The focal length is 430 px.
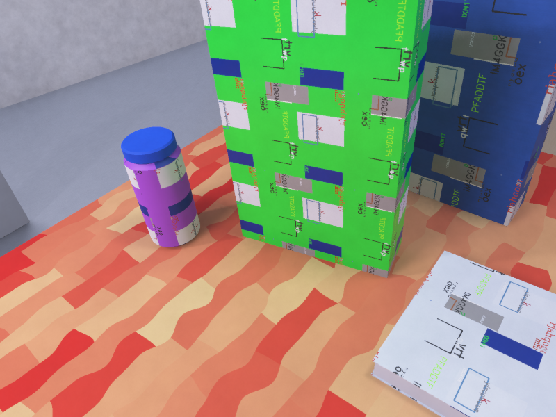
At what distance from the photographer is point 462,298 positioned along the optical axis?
1.354 ft

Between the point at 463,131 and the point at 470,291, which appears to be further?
the point at 463,131

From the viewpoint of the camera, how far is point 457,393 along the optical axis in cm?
34.3

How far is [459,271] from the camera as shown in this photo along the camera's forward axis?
43.9 centimetres

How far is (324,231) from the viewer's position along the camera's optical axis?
46.9cm

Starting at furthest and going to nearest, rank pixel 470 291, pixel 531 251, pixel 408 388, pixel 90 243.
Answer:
pixel 90 243 → pixel 531 251 → pixel 470 291 → pixel 408 388

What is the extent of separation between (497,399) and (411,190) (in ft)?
0.979

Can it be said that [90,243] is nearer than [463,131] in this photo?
No

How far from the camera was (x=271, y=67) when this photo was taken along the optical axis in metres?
0.377

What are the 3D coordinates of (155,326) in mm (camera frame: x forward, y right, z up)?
(446, -126, -121)

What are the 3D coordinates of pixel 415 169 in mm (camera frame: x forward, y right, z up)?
(559, 177, 50)

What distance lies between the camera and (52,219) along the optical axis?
1.682 metres

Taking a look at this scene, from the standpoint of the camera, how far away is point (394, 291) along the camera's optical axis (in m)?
0.455

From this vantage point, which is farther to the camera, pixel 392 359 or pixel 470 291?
pixel 470 291

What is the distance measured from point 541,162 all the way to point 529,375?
1.202 feet

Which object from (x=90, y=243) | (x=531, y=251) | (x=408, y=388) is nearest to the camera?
(x=408, y=388)

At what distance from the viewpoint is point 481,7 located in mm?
410

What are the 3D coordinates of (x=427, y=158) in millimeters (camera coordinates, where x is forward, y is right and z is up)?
(538, 185, 62)

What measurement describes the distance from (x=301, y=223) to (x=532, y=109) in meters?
0.257

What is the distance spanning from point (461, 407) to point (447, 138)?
0.970 ft

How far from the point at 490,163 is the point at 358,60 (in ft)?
0.787

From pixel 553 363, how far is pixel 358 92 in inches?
10.75

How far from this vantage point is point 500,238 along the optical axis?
0.502m
